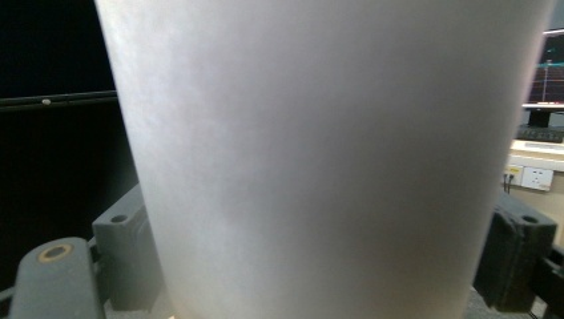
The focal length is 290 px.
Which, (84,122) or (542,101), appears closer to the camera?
(84,122)

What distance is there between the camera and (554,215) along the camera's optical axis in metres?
1.163

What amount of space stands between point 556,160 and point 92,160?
1.773 m

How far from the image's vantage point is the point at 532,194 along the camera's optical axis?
3.902 ft

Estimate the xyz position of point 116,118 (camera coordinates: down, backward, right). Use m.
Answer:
(-0.157, -1.125, -0.646)

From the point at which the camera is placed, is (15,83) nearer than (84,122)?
Yes

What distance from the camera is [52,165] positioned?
3.290 ft

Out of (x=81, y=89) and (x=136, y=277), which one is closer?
(x=136, y=277)

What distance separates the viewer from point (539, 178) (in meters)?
1.149

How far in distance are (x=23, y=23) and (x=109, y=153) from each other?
1.579 ft

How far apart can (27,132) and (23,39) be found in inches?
11.42

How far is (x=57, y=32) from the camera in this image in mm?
953

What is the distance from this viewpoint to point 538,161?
1138mm

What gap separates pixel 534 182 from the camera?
1163 mm

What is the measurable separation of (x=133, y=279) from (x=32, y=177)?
47.65 inches

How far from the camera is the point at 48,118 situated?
970mm

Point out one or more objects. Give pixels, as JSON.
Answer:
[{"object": "cup", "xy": [319, 160]}]

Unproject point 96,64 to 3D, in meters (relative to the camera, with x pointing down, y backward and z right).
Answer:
(-0.347, -1.051, -0.677)
